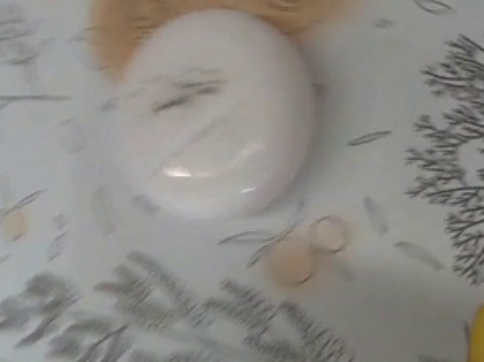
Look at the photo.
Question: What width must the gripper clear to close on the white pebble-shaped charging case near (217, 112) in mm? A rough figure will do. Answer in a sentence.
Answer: To fit around the white pebble-shaped charging case near (217, 112), the fingers should spread 48 millimetres.

